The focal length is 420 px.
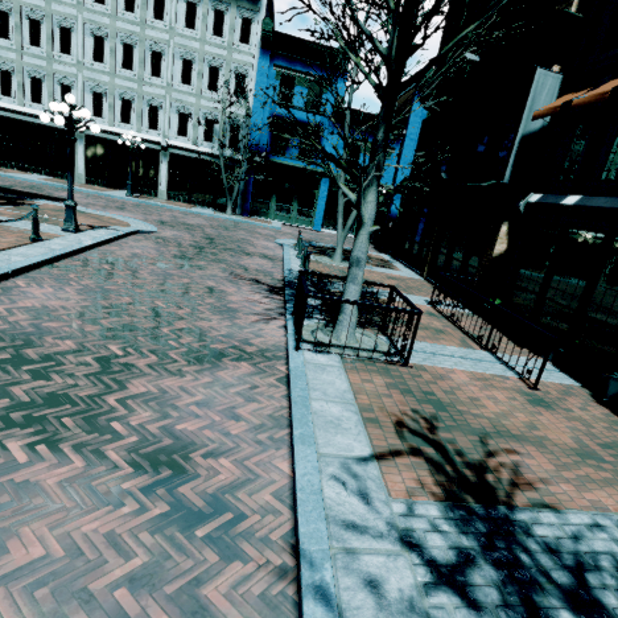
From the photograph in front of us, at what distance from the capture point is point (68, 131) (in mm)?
12696

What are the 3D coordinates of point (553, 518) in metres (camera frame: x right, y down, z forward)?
(2.48, 2.12, 3.91)

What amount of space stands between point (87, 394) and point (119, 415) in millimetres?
608

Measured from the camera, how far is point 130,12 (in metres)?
27.2

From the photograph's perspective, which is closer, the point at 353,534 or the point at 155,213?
the point at 353,534

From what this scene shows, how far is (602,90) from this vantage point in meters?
8.54

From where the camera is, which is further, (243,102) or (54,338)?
(243,102)

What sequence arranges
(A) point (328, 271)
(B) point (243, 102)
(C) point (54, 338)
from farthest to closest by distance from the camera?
(B) point (243, 102) > (A) point (328, 271) > (C) point (54, 338)

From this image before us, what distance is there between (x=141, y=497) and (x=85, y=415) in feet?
4.93

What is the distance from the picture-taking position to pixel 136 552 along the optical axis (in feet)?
10.2

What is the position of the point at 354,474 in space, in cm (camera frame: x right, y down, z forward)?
(47, 169, 414)

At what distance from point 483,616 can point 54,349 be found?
19.7 feet

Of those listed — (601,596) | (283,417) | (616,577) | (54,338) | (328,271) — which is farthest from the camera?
(328,271)

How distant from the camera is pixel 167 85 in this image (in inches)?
1110

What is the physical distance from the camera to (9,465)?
3.83 metres

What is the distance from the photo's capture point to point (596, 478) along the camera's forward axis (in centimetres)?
478

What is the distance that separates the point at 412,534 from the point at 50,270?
30.9ft

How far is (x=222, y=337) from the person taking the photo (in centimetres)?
763

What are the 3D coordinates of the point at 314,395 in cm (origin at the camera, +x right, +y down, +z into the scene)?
(10, 120, 570)

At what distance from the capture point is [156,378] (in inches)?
227

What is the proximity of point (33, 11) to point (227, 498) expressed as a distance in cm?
3309

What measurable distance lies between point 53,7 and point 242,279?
2525 centimetres

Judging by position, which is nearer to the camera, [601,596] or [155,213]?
[601,596]
